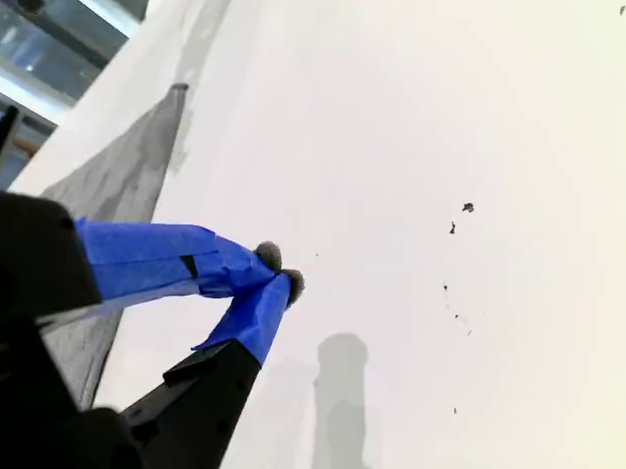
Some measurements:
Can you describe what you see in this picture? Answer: My gripper, with fingers wrapped in blue tape, is over a white surface with some small dark marks, and a gray cloth lies to the left.
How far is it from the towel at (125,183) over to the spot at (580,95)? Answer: roughly 0.399 m
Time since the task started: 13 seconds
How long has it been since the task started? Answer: It has been 13 seconds since the task started.
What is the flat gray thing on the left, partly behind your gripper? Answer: A gray cloth
